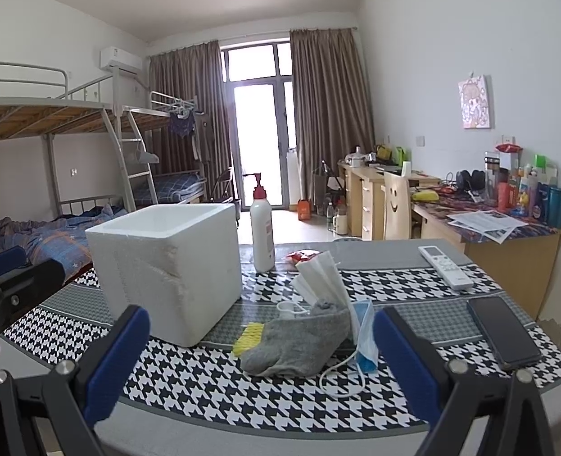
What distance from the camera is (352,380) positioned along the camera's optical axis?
272 mm

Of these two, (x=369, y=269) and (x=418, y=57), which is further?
(x=418, y=57)

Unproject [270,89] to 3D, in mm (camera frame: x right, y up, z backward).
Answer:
(-120, 2109, -3842)

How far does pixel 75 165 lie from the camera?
2.41m

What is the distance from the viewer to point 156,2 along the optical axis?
2437mm

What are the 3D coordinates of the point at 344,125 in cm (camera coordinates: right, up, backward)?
(93.3, 147.4, -371.9)

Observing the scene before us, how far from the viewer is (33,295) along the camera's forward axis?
9.7 centimetres

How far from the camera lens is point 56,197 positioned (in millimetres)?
2108

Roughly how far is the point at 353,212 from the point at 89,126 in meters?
2.93

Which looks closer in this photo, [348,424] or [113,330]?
[113,330]

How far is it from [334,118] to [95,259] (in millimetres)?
3887

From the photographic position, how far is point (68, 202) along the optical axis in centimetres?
212.9

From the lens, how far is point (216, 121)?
12.540 ft

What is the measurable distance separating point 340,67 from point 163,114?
2565 millimetres

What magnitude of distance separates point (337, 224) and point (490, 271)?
2351 millimetres

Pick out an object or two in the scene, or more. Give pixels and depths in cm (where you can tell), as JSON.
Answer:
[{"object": "blue mask", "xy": [366, 335]}, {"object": "grey sock", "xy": [296, 348], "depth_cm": 28.7}, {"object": "remote", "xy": [445, 267], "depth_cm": 46.9}, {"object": "dark phone", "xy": [504, 339]}, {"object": "white foam box", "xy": [169, 271], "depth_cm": 30.2}, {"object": "pump bottle", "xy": [262, 229], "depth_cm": 53.5}]

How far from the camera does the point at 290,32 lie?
11.081 feet
